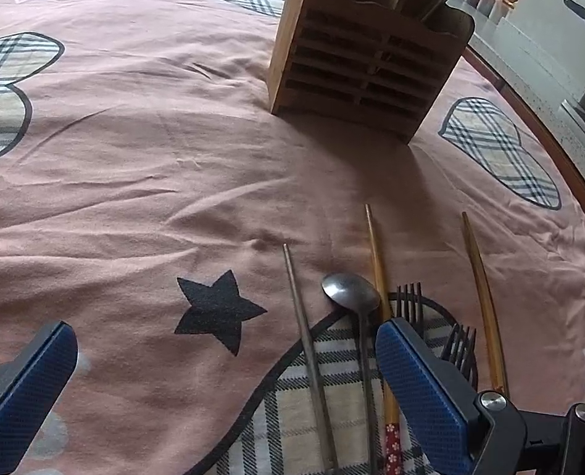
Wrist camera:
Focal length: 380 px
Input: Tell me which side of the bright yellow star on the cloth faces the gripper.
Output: The star is dark grey, not yellow.
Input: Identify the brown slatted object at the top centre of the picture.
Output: A wooden block
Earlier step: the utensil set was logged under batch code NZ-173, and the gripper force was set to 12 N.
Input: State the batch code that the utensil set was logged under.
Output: The utensil set was logged under batch code NZ-173.
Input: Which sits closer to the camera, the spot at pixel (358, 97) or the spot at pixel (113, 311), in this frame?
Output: The spot at pixel (113, 311), I think.
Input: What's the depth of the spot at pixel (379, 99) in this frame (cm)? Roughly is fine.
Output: About 31 centimetres.
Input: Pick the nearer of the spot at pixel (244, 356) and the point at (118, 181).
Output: Should be the spot at pixel (244, 356).
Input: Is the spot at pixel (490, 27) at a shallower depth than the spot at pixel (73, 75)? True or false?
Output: false
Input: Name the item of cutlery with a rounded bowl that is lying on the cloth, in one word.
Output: Spoon
